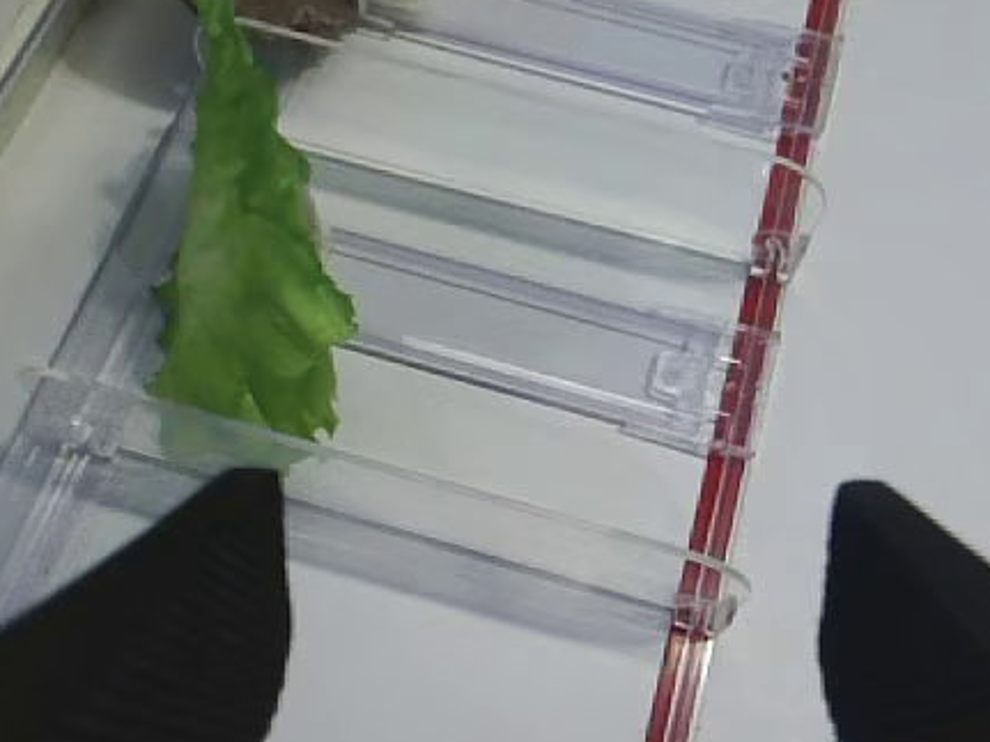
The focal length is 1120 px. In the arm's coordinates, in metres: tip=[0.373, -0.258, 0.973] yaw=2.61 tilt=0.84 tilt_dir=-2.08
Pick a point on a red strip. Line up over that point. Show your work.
Red strip: pixel (690, 646)
Where the gripper would land: (572, 714)
Error right in the picture: about 0.030 m
Error up in the picture: about 0.016 m
Picture right, in the arm's axes = (cos(yaw), sin(yaw)) = (cos(2.61), sin(2.61)) = (-0.862, 0.507)
Picture up, in the arm's axes = (-sin(yaw), cos(yaw)) = (-0.507, -0.862)
Move = error right * picture right + error up * picture up = 0.030 * (-0.862, 0.507) + 0.016 * (-0.507, -0.862) = (-0.034, 0.001) m
Target = tip + move = (0.373, -0.258) + (-0.034, 0.001) = (0.339, -0.257) m
Distance to move = sqrt((-0.034)^2 + 0.001^2) = 0.034 m
Already lined up (within 0.02 m)? 0.034 >= 0.02, so no
